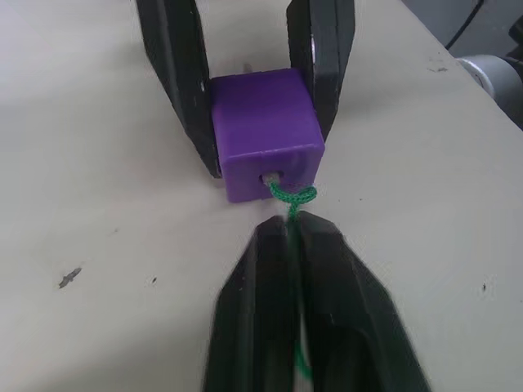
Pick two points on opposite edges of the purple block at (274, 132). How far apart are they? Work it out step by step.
True size ≈ 2.8 cm
Edges: (217, 141), (319, 126)
Size in the image = sqrt((319 - 217)^2 + (141 - 126)^2) = 103 px
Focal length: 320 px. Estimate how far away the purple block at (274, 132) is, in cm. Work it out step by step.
Distance = focal length * true size / size in the image = 320 * 2.8 / 103 = 8.7 cm
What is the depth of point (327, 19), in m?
0.09
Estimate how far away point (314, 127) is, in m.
0.09
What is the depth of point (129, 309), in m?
0.09
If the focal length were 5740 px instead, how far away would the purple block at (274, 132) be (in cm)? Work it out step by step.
Distance = focal length * true size / size in the image = 5740 * 2.8 / 103 = 156.0 cm
